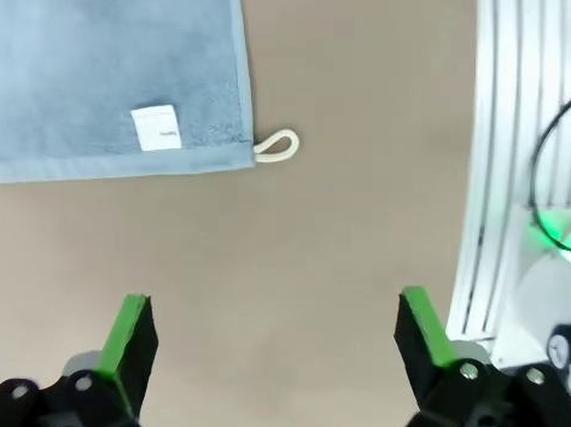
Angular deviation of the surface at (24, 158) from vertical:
89 degrees
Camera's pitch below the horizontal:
67 degrees
